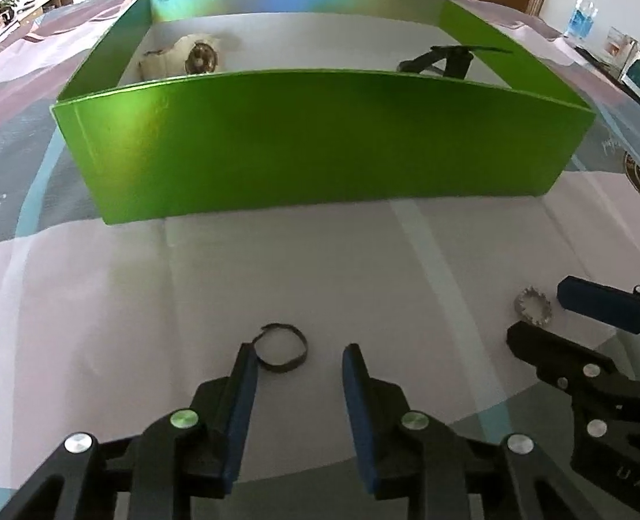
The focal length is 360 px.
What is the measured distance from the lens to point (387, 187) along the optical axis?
17.6 centimetres

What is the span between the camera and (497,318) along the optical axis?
0.15m

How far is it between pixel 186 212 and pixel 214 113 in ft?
0.19

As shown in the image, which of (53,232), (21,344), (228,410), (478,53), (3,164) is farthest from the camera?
(478,53)

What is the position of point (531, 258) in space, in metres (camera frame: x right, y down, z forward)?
(0.121, -0.001, 0.176)

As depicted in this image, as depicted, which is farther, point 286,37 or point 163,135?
point 286,37

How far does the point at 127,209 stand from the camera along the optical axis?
0.15 metres

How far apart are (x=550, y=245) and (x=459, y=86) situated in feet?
0.39

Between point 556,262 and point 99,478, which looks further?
point 556,262

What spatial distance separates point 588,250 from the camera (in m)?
0.19

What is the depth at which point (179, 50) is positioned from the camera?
0.20m

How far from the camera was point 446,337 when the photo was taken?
0.14m

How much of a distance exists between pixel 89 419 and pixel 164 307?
0.186 ft

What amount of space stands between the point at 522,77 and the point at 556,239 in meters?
0.12

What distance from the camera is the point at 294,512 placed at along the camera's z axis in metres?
0.10

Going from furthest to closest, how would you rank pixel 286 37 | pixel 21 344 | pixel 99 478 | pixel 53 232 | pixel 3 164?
pixel 286 37
pixel 3 164
pixel 53 232
pixel 21 344
pixel 99 478

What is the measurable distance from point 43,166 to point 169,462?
0.21 meters

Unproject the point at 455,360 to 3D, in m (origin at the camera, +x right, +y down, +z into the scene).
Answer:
(0.058, 0.042, 0.138)

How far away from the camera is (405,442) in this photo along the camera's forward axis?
74mm

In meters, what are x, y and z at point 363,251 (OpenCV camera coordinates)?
(0.020, -0.004, 0.165)

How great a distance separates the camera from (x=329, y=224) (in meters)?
0.17

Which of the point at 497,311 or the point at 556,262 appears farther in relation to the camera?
the point at 556,262
